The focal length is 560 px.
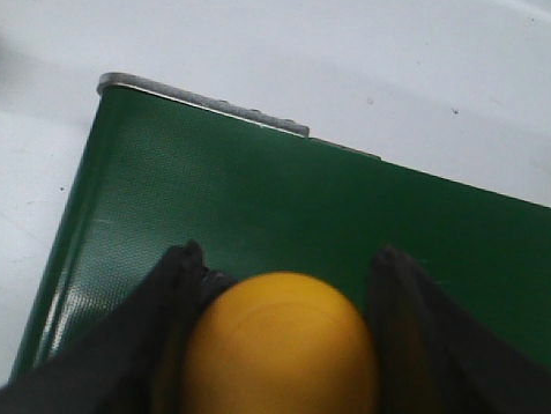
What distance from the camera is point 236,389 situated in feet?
0.350

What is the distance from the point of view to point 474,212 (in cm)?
23.5

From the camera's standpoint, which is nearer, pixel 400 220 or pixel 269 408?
pixel 269 408

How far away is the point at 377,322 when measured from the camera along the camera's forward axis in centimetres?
11.9

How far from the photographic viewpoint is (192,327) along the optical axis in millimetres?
117

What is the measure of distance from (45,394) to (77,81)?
8.90 inches

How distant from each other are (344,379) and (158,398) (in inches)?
1.38

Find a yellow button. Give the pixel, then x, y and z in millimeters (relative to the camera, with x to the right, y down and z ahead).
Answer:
(282,363), at (1, 28, 107)

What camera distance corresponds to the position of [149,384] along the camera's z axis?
8.6 cm

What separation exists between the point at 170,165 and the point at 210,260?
37 mm

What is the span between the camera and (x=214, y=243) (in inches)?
7.99

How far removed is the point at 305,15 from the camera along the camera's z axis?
1.026 ft

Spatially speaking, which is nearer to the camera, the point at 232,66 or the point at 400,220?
the point at 400,220

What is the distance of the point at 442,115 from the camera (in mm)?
325

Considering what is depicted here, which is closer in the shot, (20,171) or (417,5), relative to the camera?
(20,171)

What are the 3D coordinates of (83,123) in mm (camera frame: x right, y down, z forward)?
(-90, -40, 267)

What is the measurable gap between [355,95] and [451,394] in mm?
248

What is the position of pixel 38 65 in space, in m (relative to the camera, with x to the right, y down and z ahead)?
(-0.112, -0.067, 0.266)
